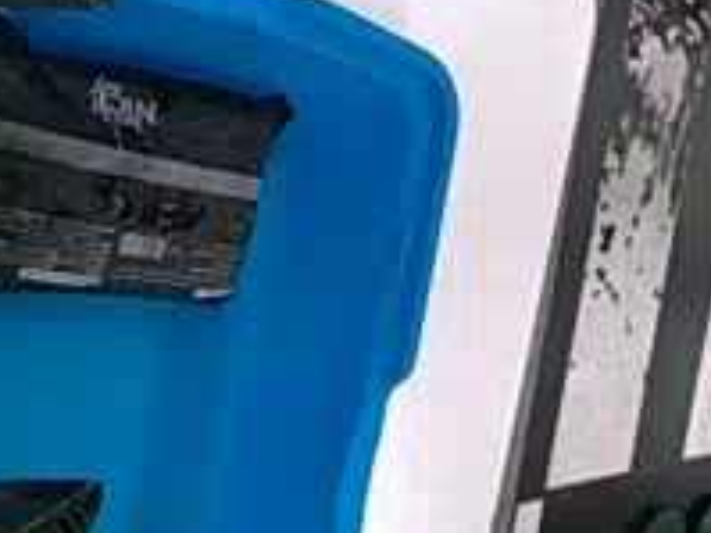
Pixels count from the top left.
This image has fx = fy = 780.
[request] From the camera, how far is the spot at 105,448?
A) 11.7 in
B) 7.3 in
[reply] A
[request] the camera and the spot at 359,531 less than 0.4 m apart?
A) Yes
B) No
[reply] A
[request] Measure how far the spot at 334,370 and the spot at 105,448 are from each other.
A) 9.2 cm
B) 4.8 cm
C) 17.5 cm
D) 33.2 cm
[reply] A
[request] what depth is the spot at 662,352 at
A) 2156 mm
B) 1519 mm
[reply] A
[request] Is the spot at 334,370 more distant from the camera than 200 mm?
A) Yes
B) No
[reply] A
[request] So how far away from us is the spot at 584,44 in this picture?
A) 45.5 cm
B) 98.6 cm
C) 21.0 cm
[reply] A
